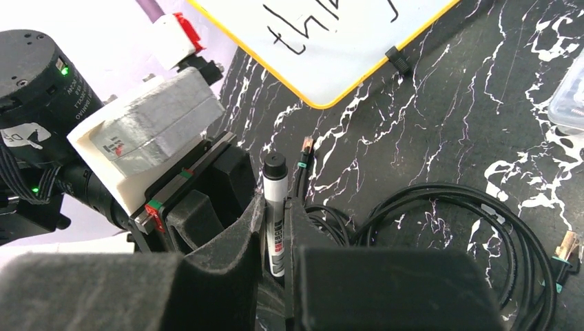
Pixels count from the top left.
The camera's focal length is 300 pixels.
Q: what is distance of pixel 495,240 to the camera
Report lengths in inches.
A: 9.6 inches
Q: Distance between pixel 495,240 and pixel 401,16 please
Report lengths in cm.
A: 23.7 centimeters
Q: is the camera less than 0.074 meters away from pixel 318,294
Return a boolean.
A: true
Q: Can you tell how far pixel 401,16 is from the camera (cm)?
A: 31.5 centimeters
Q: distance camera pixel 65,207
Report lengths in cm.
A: 58.8 centimeters
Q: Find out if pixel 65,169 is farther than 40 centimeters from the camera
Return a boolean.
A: false
